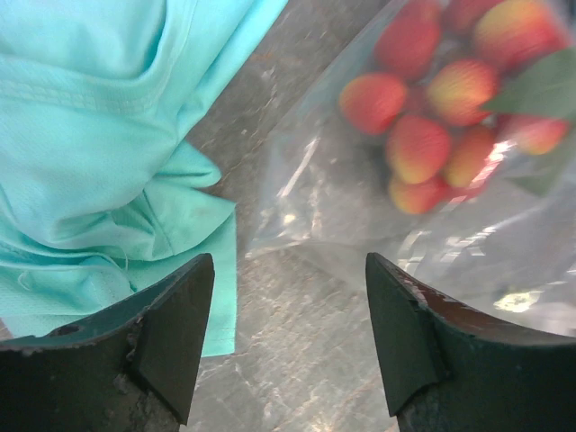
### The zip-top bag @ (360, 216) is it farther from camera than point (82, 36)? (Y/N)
Y

